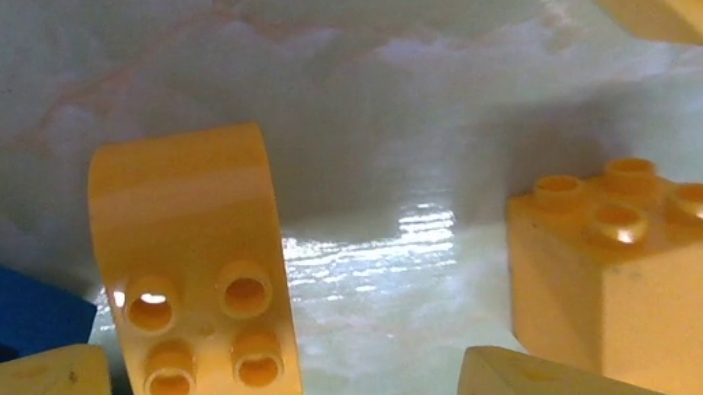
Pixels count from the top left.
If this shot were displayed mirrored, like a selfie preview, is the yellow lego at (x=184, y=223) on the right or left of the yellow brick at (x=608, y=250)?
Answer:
right
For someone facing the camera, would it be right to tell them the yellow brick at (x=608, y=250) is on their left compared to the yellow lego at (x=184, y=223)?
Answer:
yes
